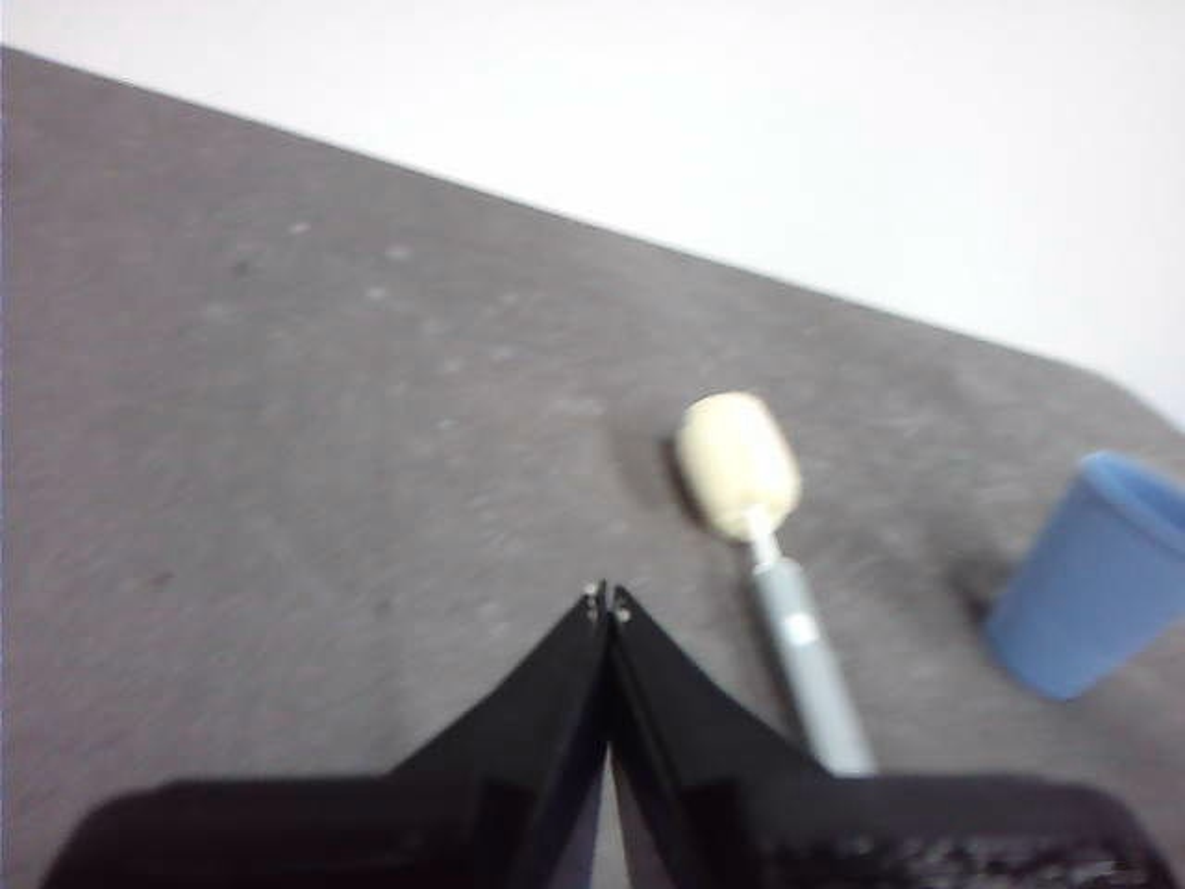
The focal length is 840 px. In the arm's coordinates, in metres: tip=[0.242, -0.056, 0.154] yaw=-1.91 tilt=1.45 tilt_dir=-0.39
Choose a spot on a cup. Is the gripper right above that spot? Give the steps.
Cup: at (1093, 580)
Spot straight below the gripper: below the picture
Error right in the picture ≈ 0.268 m
Error up in the picture ≈ 0.214 m
Picture right, in the arm's axes = (cos(yaw), sin(yaw)) = (cos(-1.91), sin(-1.91)) = (-0.333, -0.943)
Picture up, in the arm's axes = (-sin(yaw), cos(yaw)) = (0.943, -0.333)
Move = error right · picture right + error up · picture up = 0.268 · (-0.333, -0.943) + 0.214 · (0.943, -0.333) = (0.113, -0.324) m
Goal = tip + move = (0.242, -0.056) + (0.113, -0.324) = (0.355, -0.380) m
Length of the move = √(0.113² + (-0.324)²) = 0.343 m
Lined up (within 0.02 m)? 0.343 ≥ 0.02, so no
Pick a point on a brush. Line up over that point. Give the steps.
Brush: at (763, 558)
Spot straight below the gripper: below the picture
Error right in the picture ≈ 0.126 m
Error up in the picture ≈ 0.227 m
Picture right, in the arm's axes = (cos(yaw), sin(yaw)) = (cos(-1.91), sin(-1.91)) = (-0.333, -0.943)
Picture up, in the arm's axes = (-sin(yaw), cos(yaw)) = (0.943, -0.333)
Move = error right · picture right + error up · picture up = 0.126 · (-0.333, -0.943) + 0.227 · (0.943, -0.333) = (0.172, -0.194) m
Goal = tip + move = (0.242, -0.056) + (0.172, -0.194) = (0.414, -0.250) m
Length of the move = √(0.172² + (-0.194)²) = 0.259 m
Lined up to begin with (within 0.02 m)? 0.259 ≥ 0.02, so no
